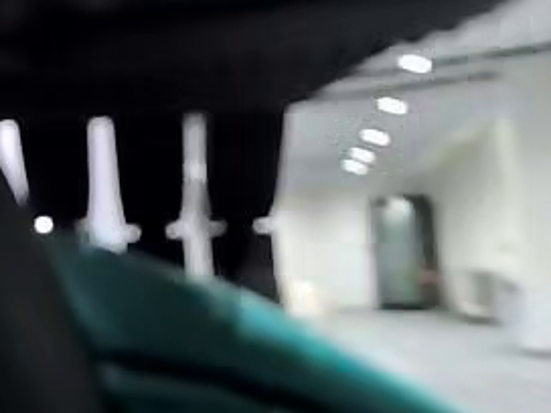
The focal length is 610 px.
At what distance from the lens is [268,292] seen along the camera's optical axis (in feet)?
0.54

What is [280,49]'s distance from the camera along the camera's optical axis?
0.07 metres

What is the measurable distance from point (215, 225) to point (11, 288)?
0.08 m

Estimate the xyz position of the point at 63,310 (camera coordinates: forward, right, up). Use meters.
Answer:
(0.080, -0.029, -0.014)

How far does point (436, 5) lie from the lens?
0.243ft

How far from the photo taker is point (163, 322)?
10.5 cm

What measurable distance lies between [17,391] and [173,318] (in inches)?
1.48

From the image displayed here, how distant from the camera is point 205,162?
0.13 m

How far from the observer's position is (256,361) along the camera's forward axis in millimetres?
107

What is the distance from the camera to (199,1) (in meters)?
0.07

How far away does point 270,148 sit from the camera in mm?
143

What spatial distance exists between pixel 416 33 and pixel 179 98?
2.9cm

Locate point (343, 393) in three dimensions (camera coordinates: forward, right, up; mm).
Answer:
(109, 11, -32)

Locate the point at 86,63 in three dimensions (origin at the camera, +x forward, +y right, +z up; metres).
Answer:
(0.067, -0.021, 0.016)

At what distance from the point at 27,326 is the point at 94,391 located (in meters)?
0.02

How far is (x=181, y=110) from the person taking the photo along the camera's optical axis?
0.08m
